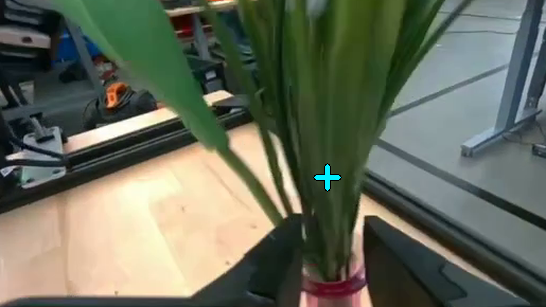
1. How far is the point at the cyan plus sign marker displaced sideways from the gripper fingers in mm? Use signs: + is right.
-3
